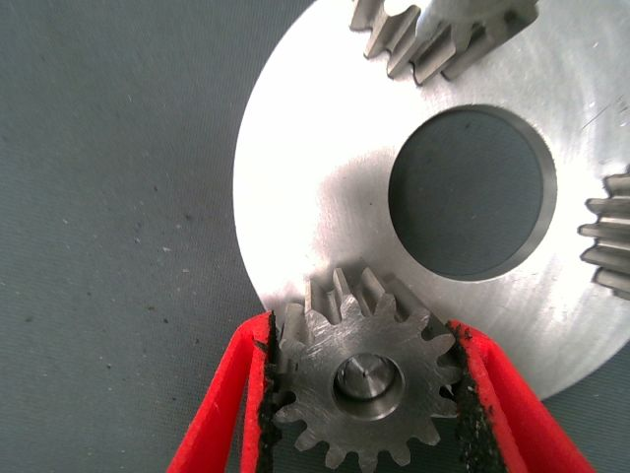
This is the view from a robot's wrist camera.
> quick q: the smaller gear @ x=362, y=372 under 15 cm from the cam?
yes
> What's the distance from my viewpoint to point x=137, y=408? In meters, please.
0.124 m
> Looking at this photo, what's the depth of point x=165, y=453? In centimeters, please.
12.7 cm
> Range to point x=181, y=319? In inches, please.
4.7 in
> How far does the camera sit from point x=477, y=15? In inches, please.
3.1 in
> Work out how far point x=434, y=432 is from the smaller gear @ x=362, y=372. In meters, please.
0.020 m
